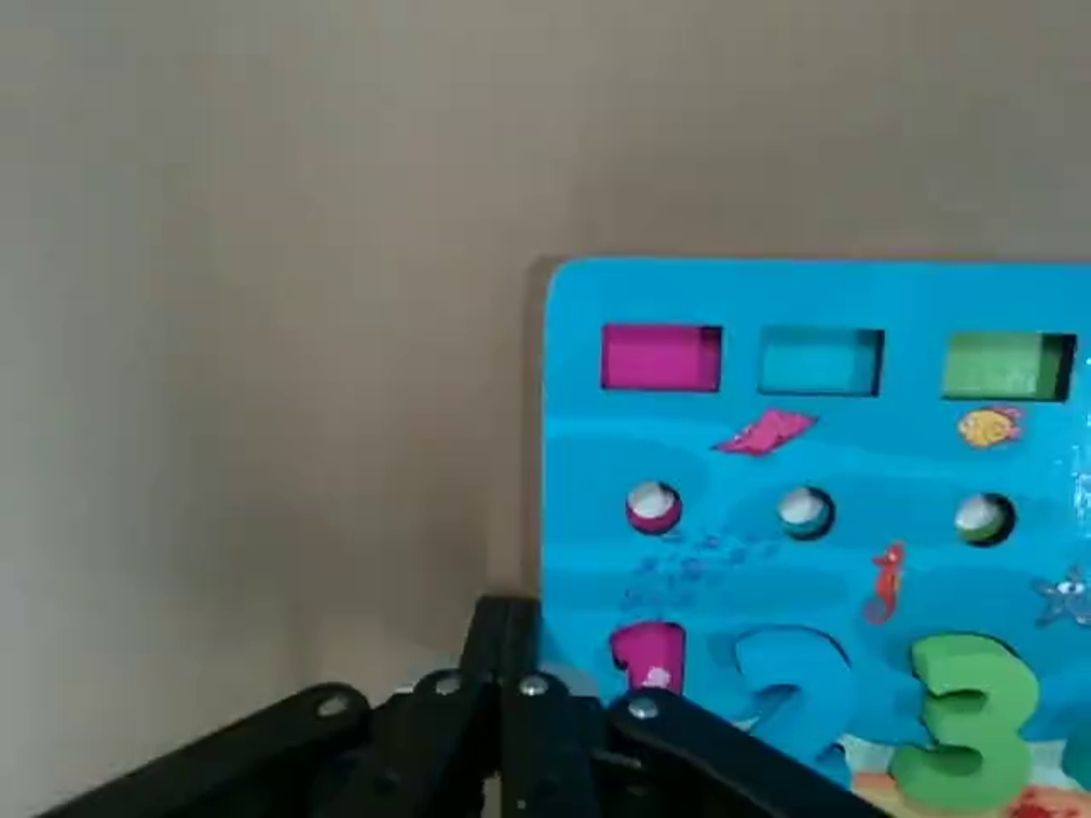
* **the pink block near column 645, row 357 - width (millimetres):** 13
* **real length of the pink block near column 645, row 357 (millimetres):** 24
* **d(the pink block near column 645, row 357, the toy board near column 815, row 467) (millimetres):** 42
